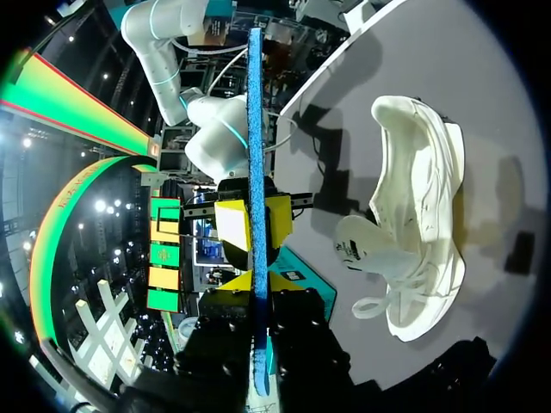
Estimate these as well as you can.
From this vantage point, how far off is the surface at (x=125, y=162), in m?
Answer: 3.73 meters.
Depth estimate for the surface at (x=213, y=58), please. Use m.
Answer: 1.87 meters.
camera to the surface at (x=375, y=144) distance pls
Use m.
Answer: 0.28 meters.
The surface at (x=355, y=158) vs the surface at (x=187, y=328), which is nearer the lens?
Answer: The surface at (x=355, y=158).
